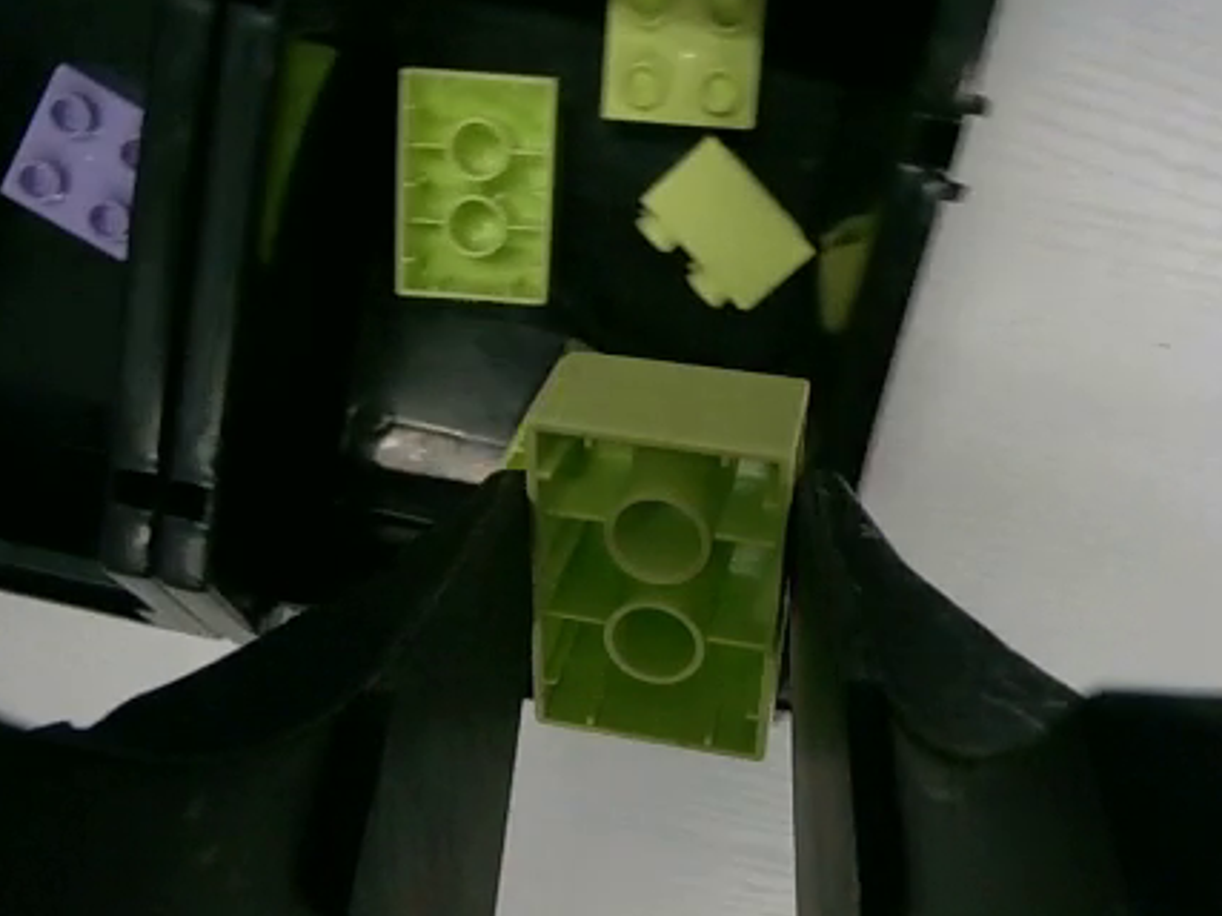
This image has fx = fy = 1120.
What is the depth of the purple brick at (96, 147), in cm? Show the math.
Actual size: about 3.1 cm
Opposite edges: (60, 227), (121, 95)
Apparent size = sqrt((121 - 60)^2 + (227 - 95)^2) = 145 px
Depth = focal length * actual size / apparent size = 1120 * 3.1 / 145 = 23.9 cm
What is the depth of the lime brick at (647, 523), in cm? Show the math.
Actual size: about 4.8 cm
Opposite edges: (625, 733), (665, 366)
Apparent size = sqrt((665 - 625)^2 + (733 - 366)^2) = 369 px
Depth = focal length * actual size / apparent size = 1120 * 4.8 / 369 = 14.6 cm
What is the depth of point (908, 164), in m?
0.180
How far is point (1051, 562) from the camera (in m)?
0.280
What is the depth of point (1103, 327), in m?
0.264
